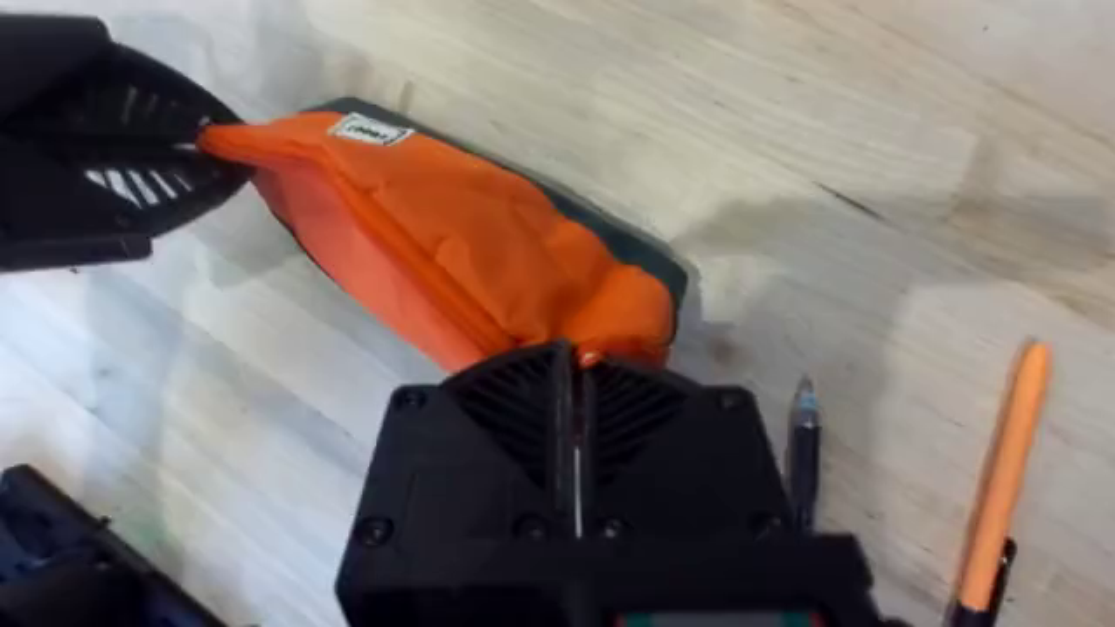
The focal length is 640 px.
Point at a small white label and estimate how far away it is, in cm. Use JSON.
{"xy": [361, 129], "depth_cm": 27.2}
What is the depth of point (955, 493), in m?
0.271
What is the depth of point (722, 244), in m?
0.290
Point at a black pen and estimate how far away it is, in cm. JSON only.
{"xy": [804, 462], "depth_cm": 27.8}
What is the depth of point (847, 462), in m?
0.282
